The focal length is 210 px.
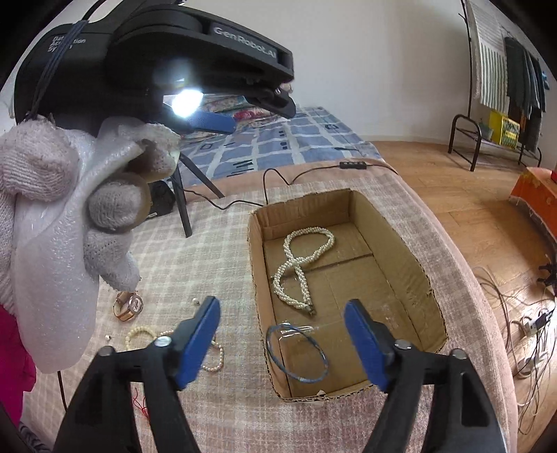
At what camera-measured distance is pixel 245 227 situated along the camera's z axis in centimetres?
38.7

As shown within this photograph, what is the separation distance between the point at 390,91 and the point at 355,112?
360mm

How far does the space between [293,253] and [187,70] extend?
27.4 cm

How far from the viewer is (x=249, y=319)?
254 millimetres

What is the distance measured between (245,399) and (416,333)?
0.204m

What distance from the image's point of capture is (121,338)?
24.4 centimetres

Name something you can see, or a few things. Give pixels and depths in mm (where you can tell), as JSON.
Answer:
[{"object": "watch", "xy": [128, 306], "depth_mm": 267}, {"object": "cardboard box", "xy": [422, 278], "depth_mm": 189}, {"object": "small pearl strand", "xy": [214, 359]}, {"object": "twisted pearl necklace", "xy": [299, 261]}, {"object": "bead bracelet", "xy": [139, 335]}, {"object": "blue wire bangle", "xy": [296, 353]}]

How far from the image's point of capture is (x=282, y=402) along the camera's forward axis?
17.8cm

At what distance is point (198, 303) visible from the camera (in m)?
0.282

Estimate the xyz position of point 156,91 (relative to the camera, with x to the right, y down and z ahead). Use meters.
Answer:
(-0.054, -0.065, 0.064)

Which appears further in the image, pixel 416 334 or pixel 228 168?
pixel 228 168

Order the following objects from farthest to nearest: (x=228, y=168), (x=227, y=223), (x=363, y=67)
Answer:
(x=363, y=67), (x=228, y=168), (x=227, y=223)

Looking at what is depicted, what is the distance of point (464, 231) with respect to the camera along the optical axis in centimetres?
69.0

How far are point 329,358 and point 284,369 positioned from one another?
0.169 ft

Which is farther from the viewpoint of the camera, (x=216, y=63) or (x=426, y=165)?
(x=426, y=165)

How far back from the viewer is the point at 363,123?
1.398 meters

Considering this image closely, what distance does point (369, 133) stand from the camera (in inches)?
57.14

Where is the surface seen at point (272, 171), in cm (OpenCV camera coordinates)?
(-2.0, -18.2, 53.0)
